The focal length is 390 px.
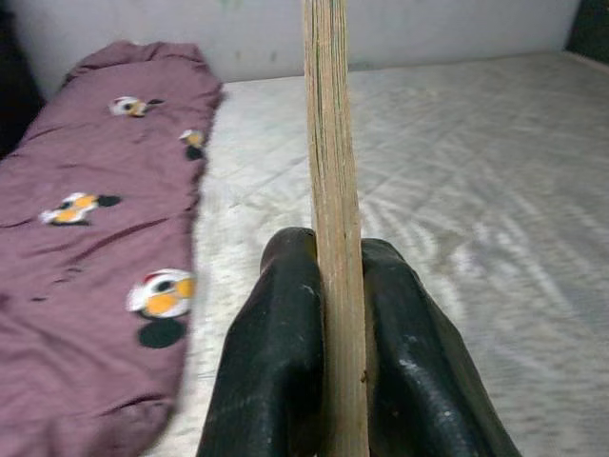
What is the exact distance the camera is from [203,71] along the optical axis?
1.18 metres

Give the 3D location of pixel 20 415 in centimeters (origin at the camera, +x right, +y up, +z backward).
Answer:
(-29.3, -19.2, -39.5)

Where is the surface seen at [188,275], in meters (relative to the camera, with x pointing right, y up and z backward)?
(-0.171, -0.069, -0.560)

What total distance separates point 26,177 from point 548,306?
980 mm

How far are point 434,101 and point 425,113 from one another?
0.10m

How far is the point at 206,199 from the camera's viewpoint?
2.414ft

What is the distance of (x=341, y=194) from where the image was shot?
0.256 ft

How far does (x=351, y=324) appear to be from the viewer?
6.9 centimetres

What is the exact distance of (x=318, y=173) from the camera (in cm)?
8.1

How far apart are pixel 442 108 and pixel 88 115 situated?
930 mm

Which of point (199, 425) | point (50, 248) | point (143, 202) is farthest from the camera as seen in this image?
point (143, 202)

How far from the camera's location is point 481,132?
890 mm

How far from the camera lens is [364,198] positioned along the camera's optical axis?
70.2 cm

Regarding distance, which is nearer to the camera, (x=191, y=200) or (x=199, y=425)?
(x=199, y=425)

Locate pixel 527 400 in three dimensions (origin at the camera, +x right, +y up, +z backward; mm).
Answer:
(226, -177, -394)

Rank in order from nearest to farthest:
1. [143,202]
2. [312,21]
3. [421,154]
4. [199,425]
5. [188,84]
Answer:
[312,21] < [199,425] < [143,202] < [421,154] < [188,84]

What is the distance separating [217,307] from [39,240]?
348mm

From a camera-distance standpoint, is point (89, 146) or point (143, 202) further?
point (89, 146)

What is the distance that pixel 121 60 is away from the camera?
3.835 ft

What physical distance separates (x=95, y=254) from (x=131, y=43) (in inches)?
35.53

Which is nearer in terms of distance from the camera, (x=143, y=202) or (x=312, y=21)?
(x=312, y=21)

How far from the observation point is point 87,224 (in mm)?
663

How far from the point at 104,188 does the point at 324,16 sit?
30.64 inches
